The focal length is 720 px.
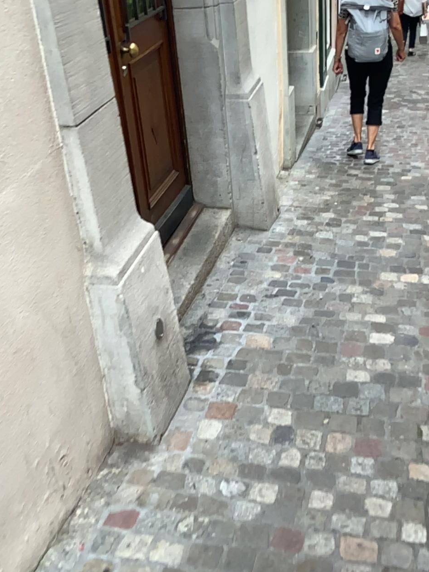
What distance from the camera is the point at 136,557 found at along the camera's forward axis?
6.58ft

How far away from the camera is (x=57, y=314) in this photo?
2.08 metres

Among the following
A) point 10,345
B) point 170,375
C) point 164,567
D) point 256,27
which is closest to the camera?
point 10,345

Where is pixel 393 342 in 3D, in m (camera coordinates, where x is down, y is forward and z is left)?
(0.23, 3.02, -0.75)

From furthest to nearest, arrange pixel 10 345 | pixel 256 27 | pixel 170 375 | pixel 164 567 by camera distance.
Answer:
pixel 256 27, pixel 170 375, pixel 164 567, pixel 10 345

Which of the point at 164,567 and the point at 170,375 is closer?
the point at 164,567

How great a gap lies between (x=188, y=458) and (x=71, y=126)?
112cm

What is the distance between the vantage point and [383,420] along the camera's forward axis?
2.53m

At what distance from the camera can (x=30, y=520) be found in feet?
6.44

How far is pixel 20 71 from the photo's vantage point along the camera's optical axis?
1793 millimetres

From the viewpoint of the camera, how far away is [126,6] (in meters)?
3.33

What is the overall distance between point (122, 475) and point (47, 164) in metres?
1.01

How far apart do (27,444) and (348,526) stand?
92 cm

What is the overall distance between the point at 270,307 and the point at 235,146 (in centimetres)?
112

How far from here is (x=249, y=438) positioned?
248 centimetres

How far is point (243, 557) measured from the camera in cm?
199

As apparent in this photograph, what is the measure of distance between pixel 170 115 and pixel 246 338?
1.34 meters

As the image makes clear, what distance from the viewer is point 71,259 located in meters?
2.15

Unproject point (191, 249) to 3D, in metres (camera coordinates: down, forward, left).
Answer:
(-0.19, 3.73, 0.12)

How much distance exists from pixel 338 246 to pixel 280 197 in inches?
34.0

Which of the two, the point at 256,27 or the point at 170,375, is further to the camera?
the point at 256,27

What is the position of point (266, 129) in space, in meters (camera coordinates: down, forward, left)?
(-0.97, 4.47, -0.33)
